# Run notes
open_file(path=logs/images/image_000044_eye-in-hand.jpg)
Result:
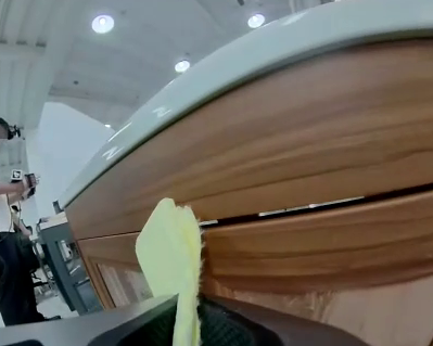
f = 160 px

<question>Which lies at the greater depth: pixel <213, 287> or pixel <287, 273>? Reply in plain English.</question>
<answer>Looks like pixel <213, 287>.</answer>
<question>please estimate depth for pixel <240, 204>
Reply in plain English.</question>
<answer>It's roughly 9.4 centimeters from the lens.</answer>
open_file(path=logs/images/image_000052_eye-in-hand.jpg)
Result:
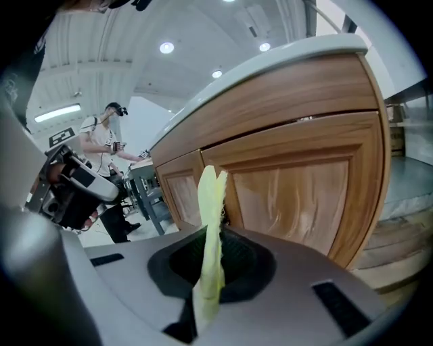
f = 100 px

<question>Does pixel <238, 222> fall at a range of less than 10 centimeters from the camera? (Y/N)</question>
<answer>N</answer>
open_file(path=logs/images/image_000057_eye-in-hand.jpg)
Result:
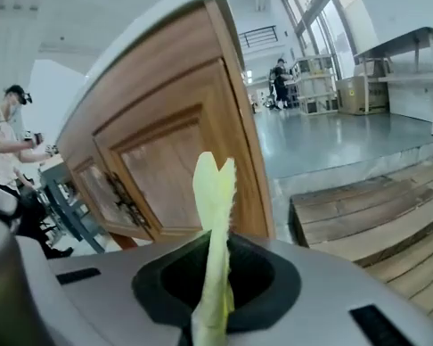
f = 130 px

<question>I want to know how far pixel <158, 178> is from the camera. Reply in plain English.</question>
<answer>It's roughly 21.5 centimeters from the lens.</answer>
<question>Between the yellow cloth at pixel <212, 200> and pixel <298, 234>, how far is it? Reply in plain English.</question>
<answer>That's roughly 52.9 centimeters.</answer>
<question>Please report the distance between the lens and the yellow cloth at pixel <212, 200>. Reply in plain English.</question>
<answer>About 11.2 centimeters.</answer>
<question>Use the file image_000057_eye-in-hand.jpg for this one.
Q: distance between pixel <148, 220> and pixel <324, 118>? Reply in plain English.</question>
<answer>The distance is about 207.0 centimeters.</answer>
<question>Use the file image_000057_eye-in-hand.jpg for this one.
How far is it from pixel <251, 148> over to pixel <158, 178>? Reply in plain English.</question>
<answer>Looks like 15.6 centimeters.</answer>
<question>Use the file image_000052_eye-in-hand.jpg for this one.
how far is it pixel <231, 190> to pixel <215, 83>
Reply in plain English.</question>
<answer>Just about 18.1 centimeters.</answer>
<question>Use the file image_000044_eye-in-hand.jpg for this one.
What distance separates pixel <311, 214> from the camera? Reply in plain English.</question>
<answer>Close to 7.9 centimeters.</answer>
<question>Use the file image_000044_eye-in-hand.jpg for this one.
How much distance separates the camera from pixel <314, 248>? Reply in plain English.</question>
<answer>Roughly 7.7 centimeters.</answer>
